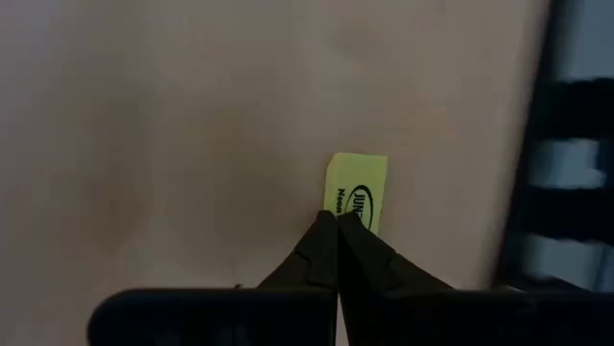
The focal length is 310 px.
Camera distance of the yellow eraser seen at 362,188 in cm?
Somewhere near 12.2cm.
Find the distance between the point at 317,269 and the camera. In cm, please.
The depth is 6.6cm.
What depth would a depth sensor at the camera report for the point at 188,173 in cm?
It's 10.0cm away.
